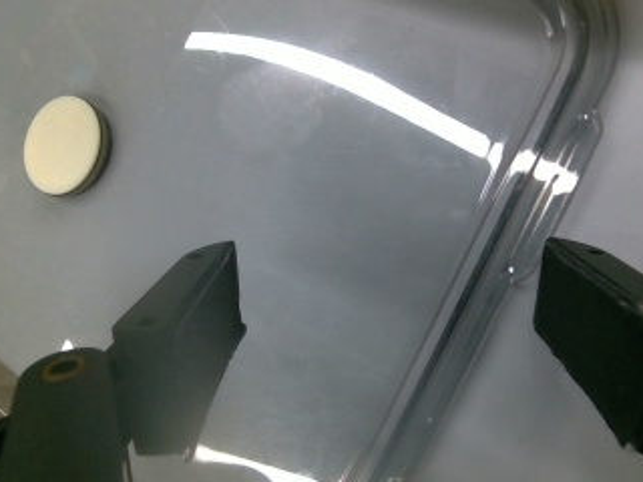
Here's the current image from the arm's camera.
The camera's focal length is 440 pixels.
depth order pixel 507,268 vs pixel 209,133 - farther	pixel 209,133
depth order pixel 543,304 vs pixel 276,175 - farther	pixel 276,175
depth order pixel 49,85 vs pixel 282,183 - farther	pixel 49,85
